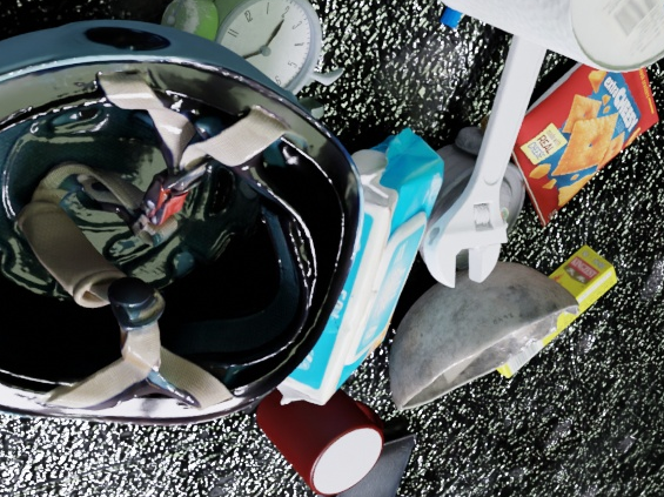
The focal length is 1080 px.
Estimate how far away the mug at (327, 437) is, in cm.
90.0
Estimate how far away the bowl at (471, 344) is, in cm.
91.9
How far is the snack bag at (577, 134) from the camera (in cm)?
91.2
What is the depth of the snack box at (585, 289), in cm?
103.8
